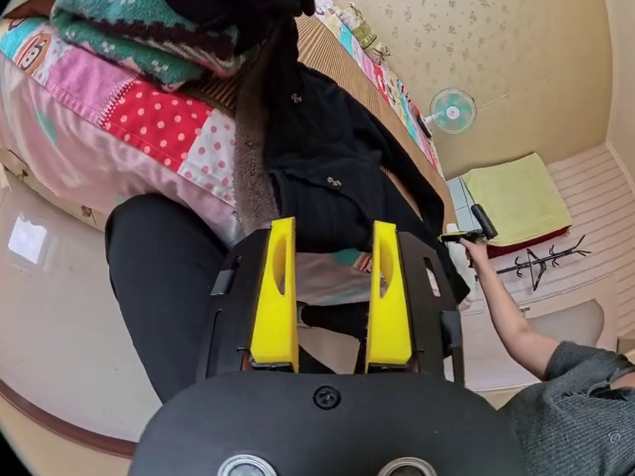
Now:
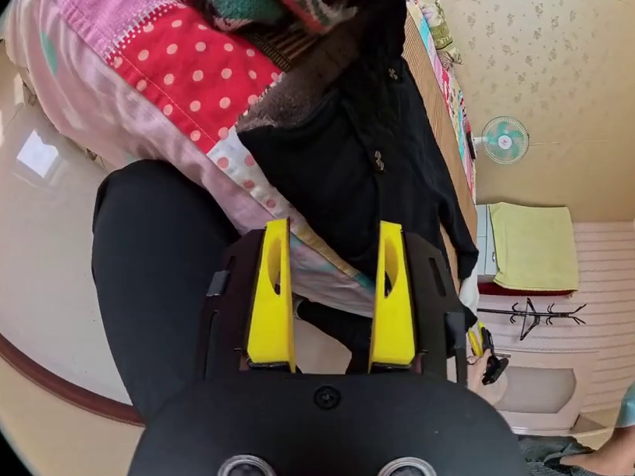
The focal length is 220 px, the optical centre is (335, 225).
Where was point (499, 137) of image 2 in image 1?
[446, 110]
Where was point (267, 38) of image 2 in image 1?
[199, 88]
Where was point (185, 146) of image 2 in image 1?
[162, 171]
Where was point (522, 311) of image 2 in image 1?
[525, 263]
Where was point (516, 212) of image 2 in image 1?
[488, 174]
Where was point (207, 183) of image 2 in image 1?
[182, 194]
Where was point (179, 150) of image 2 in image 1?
[159, 175]
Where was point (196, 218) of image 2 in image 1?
[179, 221]
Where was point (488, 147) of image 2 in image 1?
[440, 122]
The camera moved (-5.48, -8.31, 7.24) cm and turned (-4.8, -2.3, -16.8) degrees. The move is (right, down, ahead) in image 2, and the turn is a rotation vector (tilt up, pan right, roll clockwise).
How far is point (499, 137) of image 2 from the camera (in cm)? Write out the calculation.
Same point in image 1: (446, 110)
Lens distortion: too large to triangulate
Depth by eye ≈ 150.1 cm
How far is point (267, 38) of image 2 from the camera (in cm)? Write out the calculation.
Same point in image 1: (199, 88)
Lens distortion: too large to triangulate
Depth by eye ≈ 16.8 cm
